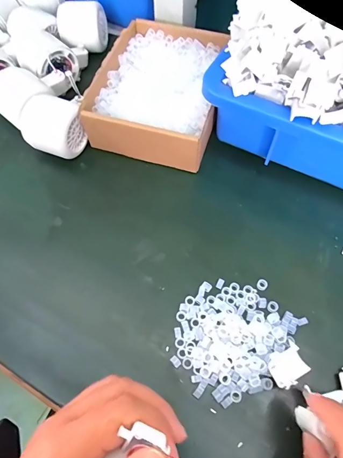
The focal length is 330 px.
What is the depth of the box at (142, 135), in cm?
38.9
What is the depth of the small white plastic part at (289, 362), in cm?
26.3
